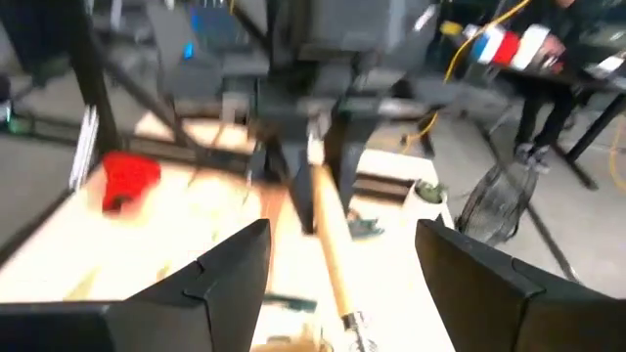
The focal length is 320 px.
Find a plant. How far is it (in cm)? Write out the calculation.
Pixel: (431, 192)
Edges: (414, 189), (444, 195)
Apparent span = sqrt((444 - 414)**2 + (195 - 189)**2) = 31 px
Physical span ~ 6.2 cm
Distance from the camera = focal length * physical span / apparent span = 320 * 6.2 / 31 = 64.0 cm
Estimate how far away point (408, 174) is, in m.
0.806
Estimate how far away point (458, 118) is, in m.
3.070
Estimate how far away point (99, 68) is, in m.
0.568
